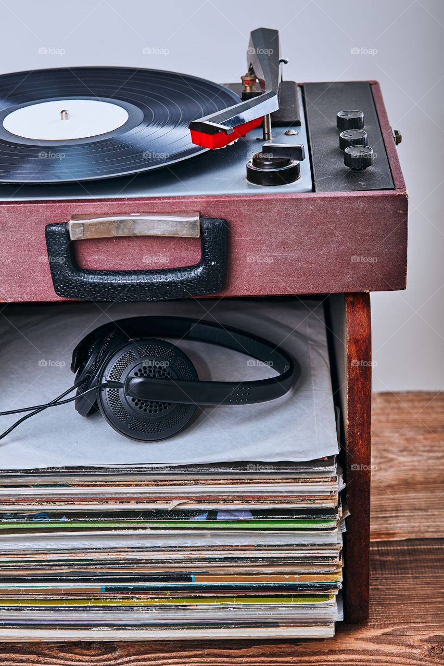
* **the headphones at (166,374) longest visible dimension:** 17.3 centimetres
* **estimated width of the headphone ear cup at (146,410):** 7.6 centimetres
* **larger item between the metal handle plate and the black plastic handle at (138,280):** the black plastic handle
* **the headphone headband span:** 18.0 centimetres
